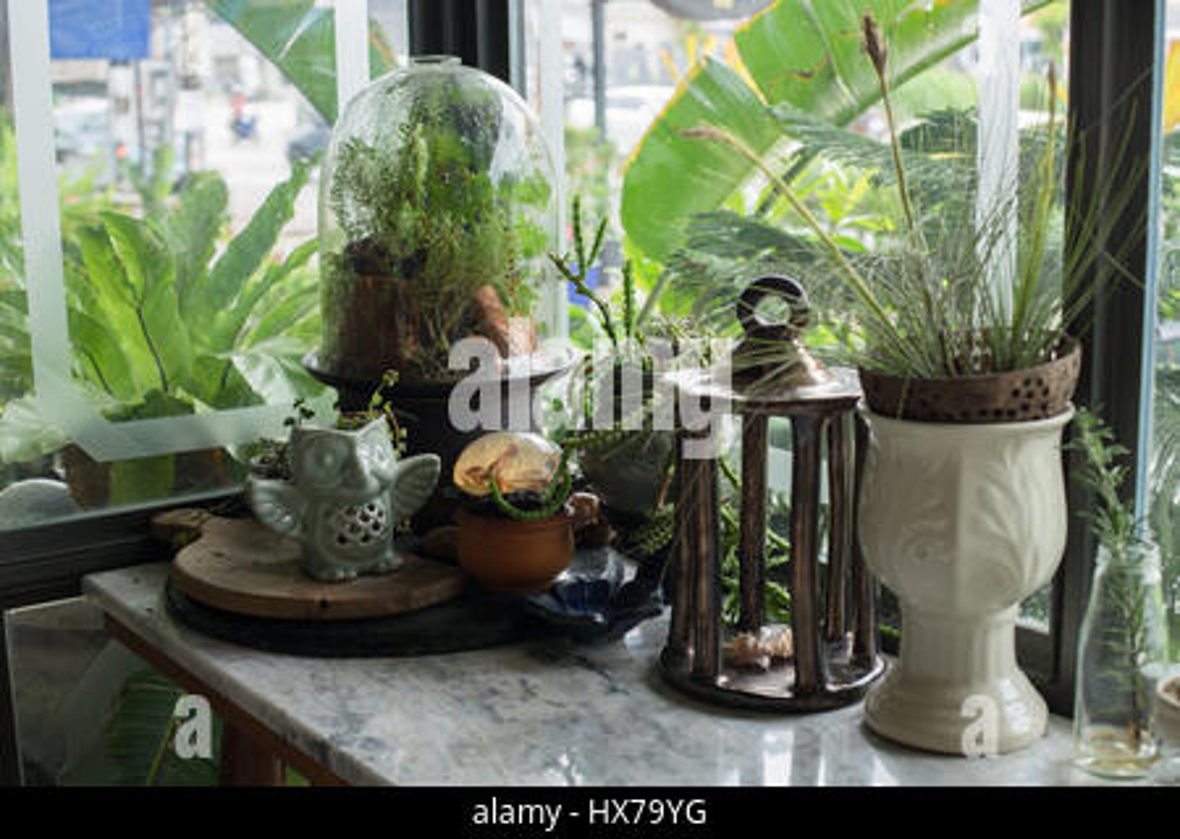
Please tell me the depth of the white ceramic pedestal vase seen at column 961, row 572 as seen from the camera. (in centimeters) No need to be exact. Approximately 149 cm.
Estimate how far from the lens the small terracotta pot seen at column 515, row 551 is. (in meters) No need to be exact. Approximately 1.75 m.
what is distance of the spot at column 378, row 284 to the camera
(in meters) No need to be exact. Approximately 1.88 m.
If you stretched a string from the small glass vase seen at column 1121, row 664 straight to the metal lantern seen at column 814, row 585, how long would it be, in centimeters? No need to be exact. Approximately 22 cm.
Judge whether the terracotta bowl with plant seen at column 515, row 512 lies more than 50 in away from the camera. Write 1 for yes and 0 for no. 1
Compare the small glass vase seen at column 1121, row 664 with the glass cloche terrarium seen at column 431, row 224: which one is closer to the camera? The small glass vase.
